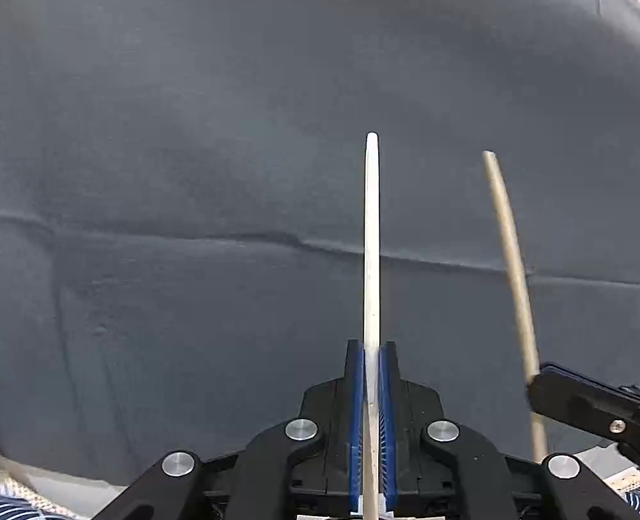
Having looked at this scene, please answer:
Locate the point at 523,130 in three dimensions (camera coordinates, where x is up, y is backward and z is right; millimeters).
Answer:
(100, -258, 153)

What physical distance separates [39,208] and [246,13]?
7.75 inches

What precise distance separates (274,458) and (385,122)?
0.738ft

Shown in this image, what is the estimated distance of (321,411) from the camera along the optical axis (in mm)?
84

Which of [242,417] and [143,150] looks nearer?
[143,150]

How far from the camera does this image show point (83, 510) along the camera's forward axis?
0.324m

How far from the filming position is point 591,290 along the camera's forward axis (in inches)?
12.96

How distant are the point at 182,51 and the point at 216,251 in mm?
135

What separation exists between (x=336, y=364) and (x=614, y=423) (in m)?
0.230

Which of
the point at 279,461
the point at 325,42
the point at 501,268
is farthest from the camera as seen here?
the point at 501,268

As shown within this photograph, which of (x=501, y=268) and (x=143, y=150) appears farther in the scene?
(x=501, y=268)

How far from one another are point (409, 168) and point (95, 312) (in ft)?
0.847

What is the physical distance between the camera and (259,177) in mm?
248

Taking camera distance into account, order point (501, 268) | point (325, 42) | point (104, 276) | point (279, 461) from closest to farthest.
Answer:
point (279, 461) < point (325, 42) < point (104, 276) < point (501, 268)

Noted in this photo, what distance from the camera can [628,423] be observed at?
9.8 cm

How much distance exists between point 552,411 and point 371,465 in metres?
0.075

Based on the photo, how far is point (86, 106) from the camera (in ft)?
0.697

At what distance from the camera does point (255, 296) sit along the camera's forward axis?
0.914 ft

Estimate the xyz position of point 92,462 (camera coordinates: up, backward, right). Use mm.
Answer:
(-217, -332, -255)

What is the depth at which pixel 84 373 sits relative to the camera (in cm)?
28.7

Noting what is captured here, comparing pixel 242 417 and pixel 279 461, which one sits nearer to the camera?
pixel 279 461

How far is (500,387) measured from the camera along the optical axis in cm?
35.8

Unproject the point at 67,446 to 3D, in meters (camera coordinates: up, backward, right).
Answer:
(-0.195, -0.319, -0.276)
